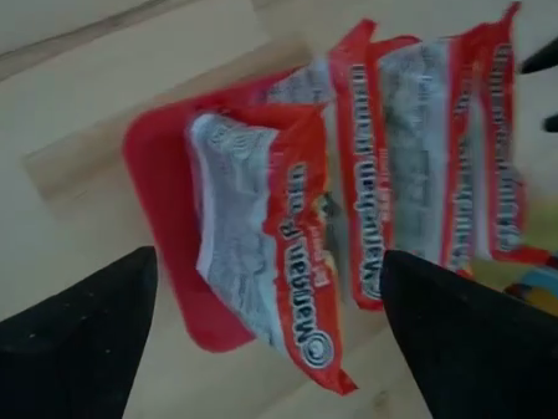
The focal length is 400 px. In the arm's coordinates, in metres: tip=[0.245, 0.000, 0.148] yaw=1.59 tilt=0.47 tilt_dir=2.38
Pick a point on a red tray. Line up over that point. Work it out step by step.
Red tray: pixel (162, 184)
Going straight down, the gripper lands at: (175, 226)
Gap right in the picture ≈ -0.008 m
Gap up in the picture ≈ 0.025 m
Picture right, in the arm's axes = (cos(yaw), sin(yaw)) = (cos(1.59), sin(1.59)) = (-0.019, 1.000)
Picture up, in the arm's axes = (-sin(yaw), cos(yaw)) = (-1.000, -0.019)
Move = gap right × picture right + gap up × picture up = -0.008 × (-0.019, 1.000) + 0.025 × (-1.000, -0.019) = (-0.025, -0.008) m
Target = tip + move = (0.245, 0.000) + (-0.025, -0.008) = (0.220, -0.008) m
Distance to move = √((-0.025)² + (-0.008)²) = 0.026 m
Lined up already (within 0.02 m)? 0.026 ≥ 0.02, so no
